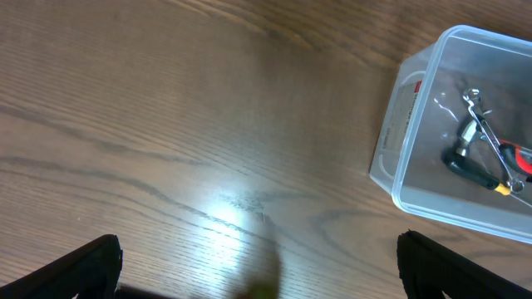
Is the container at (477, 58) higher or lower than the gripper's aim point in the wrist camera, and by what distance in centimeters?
Up 3.3 cm.

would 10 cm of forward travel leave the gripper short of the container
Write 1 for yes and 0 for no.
1

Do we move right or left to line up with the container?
Right.

